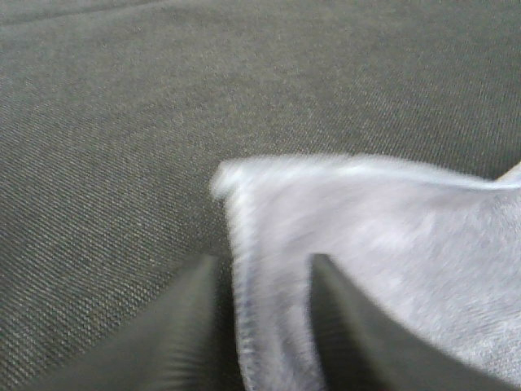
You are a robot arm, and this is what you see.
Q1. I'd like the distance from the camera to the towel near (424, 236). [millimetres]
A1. 186 mm

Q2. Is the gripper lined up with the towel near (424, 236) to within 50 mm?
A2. No

